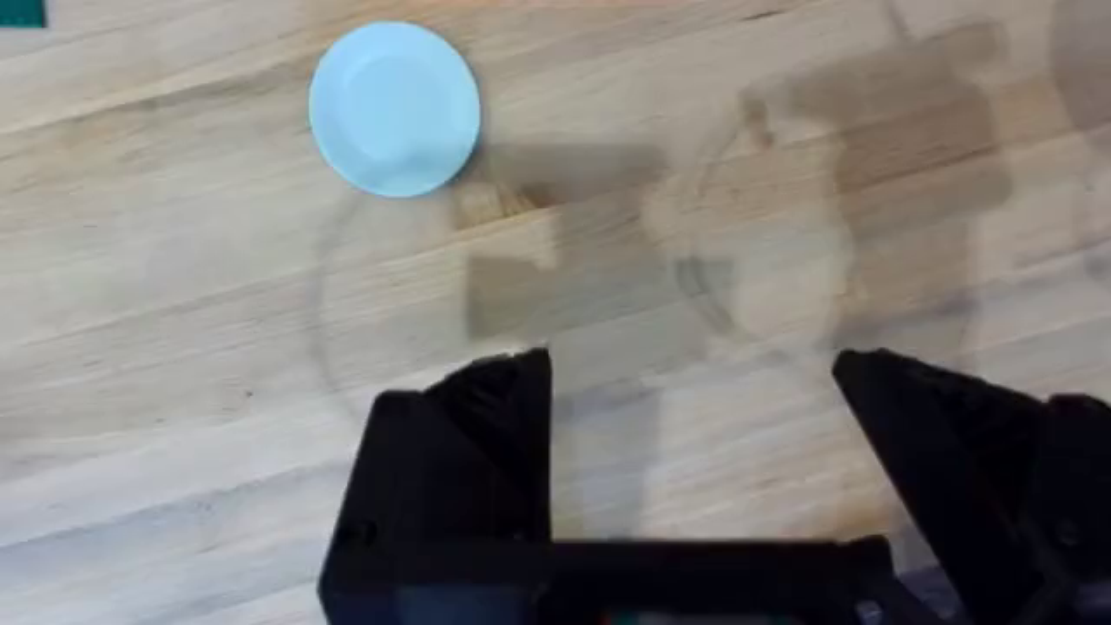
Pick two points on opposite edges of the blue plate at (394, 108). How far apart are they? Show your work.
True span ≈ 11.6 cm
Edge pixels: (308, 109), (479, 109)
Apparent span = 479 - 308 = 171 px
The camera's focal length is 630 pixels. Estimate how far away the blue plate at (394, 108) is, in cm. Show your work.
Depth = focal length * true span / apparent span = 630 * 11.6 / 171 = 42.7 cm
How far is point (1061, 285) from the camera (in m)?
0.487
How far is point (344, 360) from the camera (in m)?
0.461
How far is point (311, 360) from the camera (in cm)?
45.9
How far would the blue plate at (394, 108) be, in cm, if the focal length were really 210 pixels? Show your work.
Depth = focal length * true span / apparent span = 210 * 11.6 / 171 = 14.2 cm
